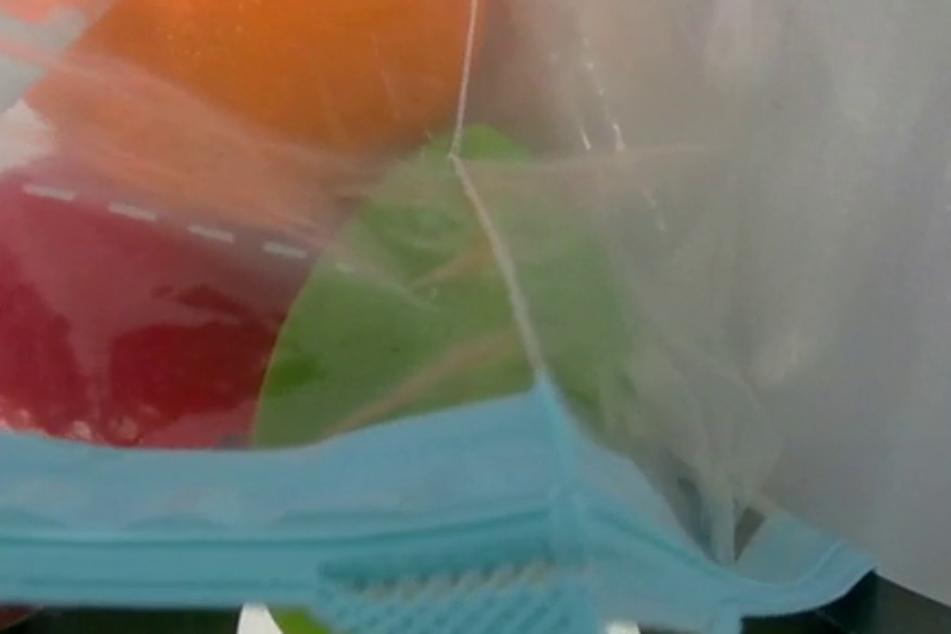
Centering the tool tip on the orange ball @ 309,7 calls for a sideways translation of 2.1 centimeters left.
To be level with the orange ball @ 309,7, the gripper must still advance 5.4 centimeters.
